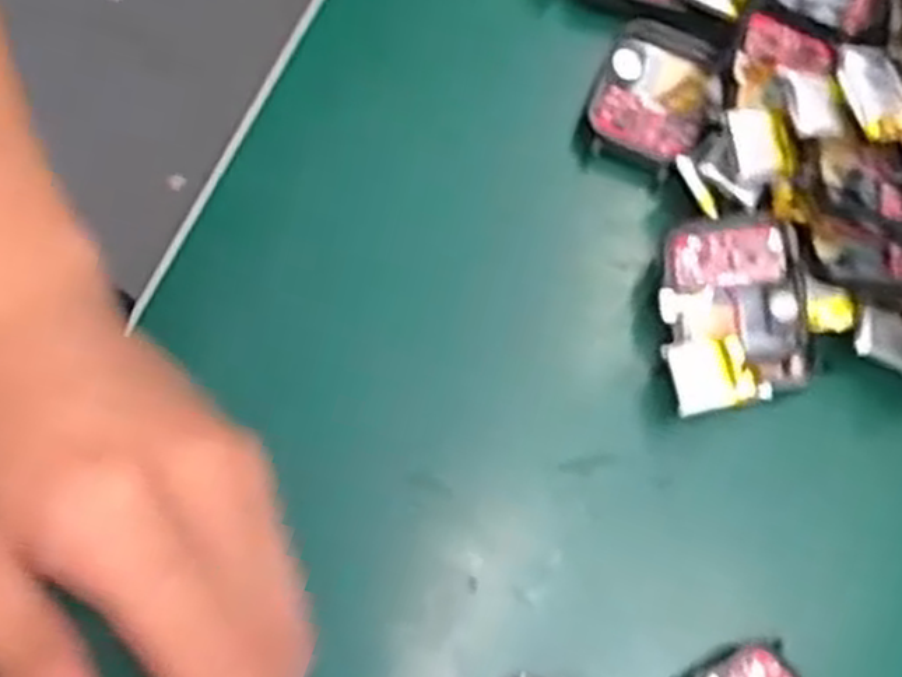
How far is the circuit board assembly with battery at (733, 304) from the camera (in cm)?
31.2
